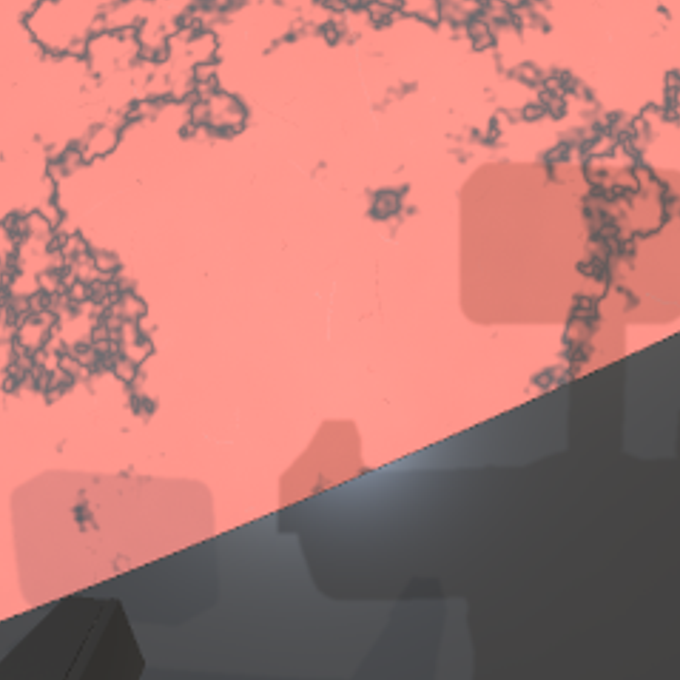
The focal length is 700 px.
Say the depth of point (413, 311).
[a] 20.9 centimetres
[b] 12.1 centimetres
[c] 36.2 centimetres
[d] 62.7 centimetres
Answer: [a]
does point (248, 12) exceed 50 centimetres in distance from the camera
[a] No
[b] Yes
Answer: [a]
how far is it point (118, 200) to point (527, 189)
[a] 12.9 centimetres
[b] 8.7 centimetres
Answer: [a]
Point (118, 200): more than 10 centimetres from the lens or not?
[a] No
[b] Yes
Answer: [b]
